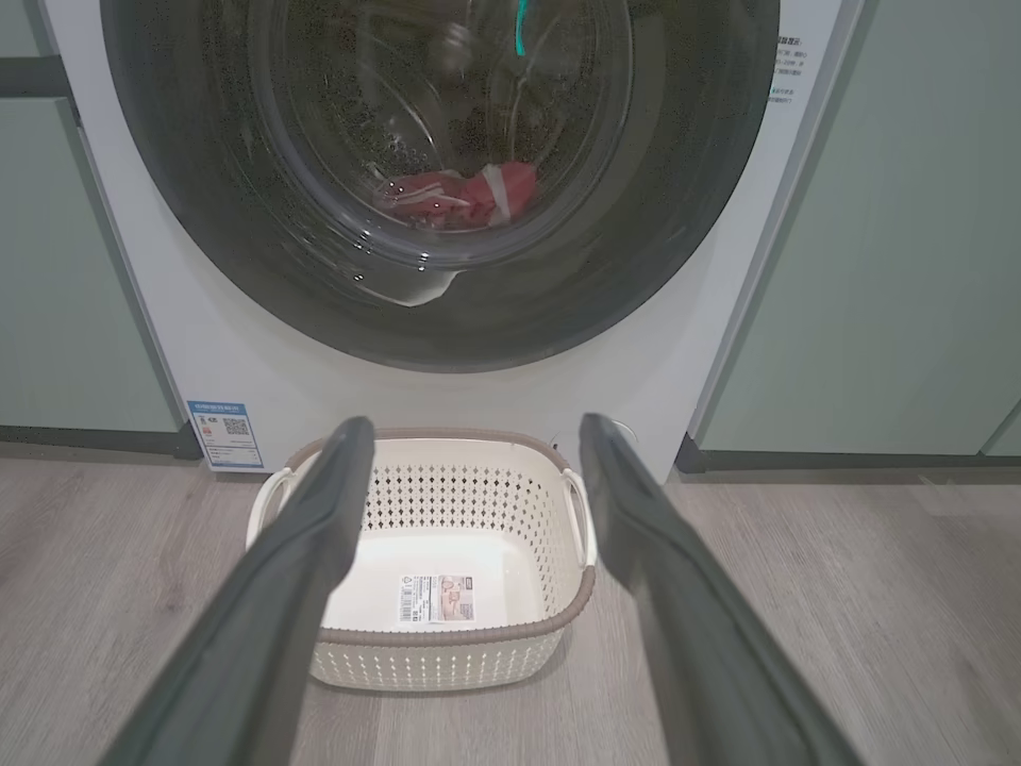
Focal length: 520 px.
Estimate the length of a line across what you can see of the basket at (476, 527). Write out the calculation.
Actual size ≈ 27.5 cm
Endpoints: (435, 690), (501, 433)
Size in the image = √((501 − 435)² + (690 − 433)²) = 265 px
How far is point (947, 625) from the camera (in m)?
0.621
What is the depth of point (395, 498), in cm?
65.1
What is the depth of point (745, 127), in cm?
40.4
